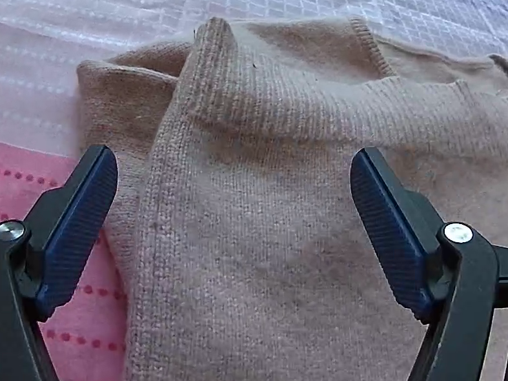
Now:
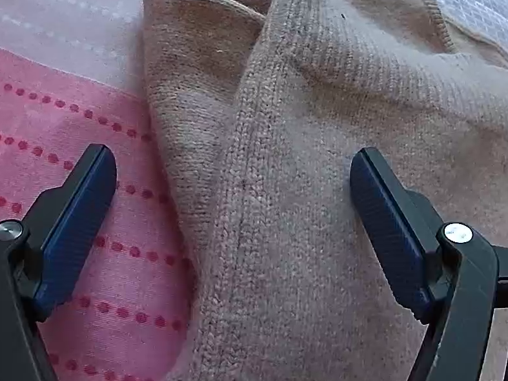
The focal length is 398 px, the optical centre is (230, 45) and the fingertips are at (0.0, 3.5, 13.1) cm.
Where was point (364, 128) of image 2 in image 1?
[273, 168]
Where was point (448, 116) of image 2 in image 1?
[362, 145]
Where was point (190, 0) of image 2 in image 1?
[111, 75]
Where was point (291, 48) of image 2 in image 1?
[195, 107]
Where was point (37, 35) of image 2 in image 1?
out of view
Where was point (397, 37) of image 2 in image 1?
[323, 72]
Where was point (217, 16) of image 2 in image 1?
[135, 86]
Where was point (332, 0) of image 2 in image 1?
[247, 51]
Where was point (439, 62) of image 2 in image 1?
[361, 91]
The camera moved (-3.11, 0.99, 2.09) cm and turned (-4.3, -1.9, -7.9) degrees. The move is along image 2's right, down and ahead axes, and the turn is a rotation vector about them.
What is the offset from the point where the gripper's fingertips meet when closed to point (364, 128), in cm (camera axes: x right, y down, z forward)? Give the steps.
Match in image 1: (273, 168)
Lens distortion: small
Without the rotation = (273, 168) rotated by (4.3, 1.9, 7.9) degrees = (270, 142)
Shift in x = 270 − 364 = -94 px
Pixels from centre = 270 − 230 = 40 px
Depth = (focal length × move right − pixels from centre × move ahead) ÷ shift = (398 × (-3.11) − 40 × 2.09) ÷ (-94) = (-1237.78 − 83.6) ÷ (-94) = -1321.38 ÷ (-94) = 14.1 cm
Right of the camera ≈ 5.0 cm
Down from the camera ≈ 3.1 cm
Offset = (right, down, depth) − fingertips = (5.0, 3.1, 14.1) − (0.0, 3.5, 13.1) = (5.0, -0.4, 1.0) cm
Between the fingers? maybe
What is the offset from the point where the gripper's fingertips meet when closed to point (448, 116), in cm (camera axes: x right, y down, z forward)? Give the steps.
Match in image 1: (362, 145)
Lens distortion: too large to triangulate
Depth by eye ≈ 14.1 cm
Right of the camera ≈ 8.8 cm
Down from the camera ≈ 2.8 cm
Offset = (right, down, depth) − fingertips = (8.8, 2.8, 14.1) − (0.0, 3.5, 13.1) = (8.8, -0.7, 1.0) cm
Between the fingers? no
